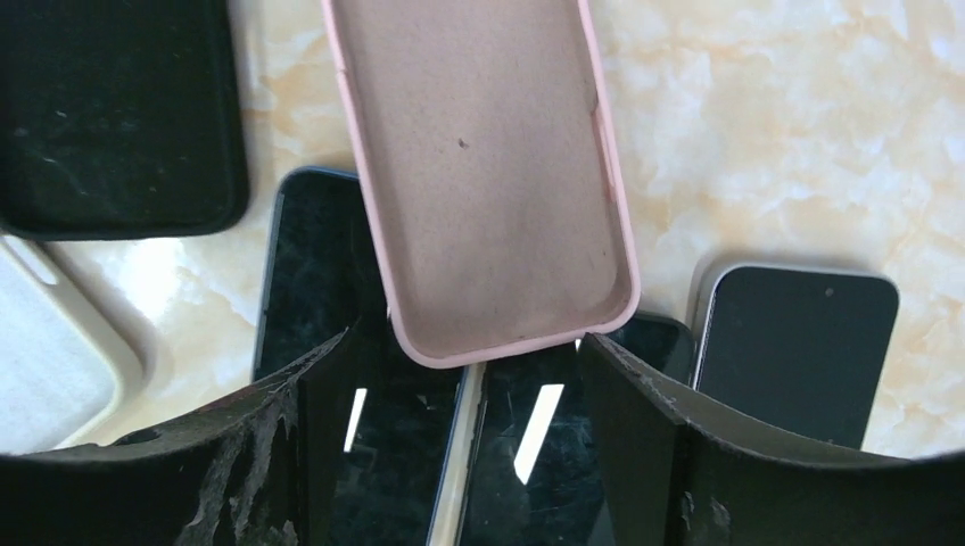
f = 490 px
To set a sponge in the opposite half of the image from the part of the pale case located at [46, 353], should the robot put it in the left or right half? -> right
On which side should I place a label so it stays clear of the pale case located at [46, 353], right or left? -> right
If the camera had to face away from the black case located at [114, 114], which way would it rotate, left or right? -> right
